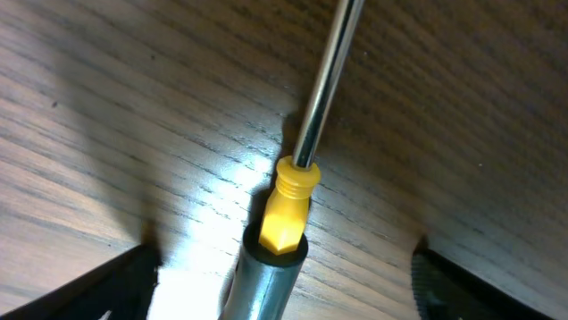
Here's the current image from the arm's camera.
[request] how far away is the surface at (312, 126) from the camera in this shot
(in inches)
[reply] ~2.5 inches.
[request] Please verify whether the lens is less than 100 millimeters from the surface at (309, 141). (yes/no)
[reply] Yes.
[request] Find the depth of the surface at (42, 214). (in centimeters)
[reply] ~8.8 centimeters.
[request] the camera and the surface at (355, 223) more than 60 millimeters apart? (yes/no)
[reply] Yes.
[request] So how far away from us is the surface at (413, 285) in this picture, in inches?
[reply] ~3.7 inches.
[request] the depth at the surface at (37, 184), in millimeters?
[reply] ~82 millimeters.
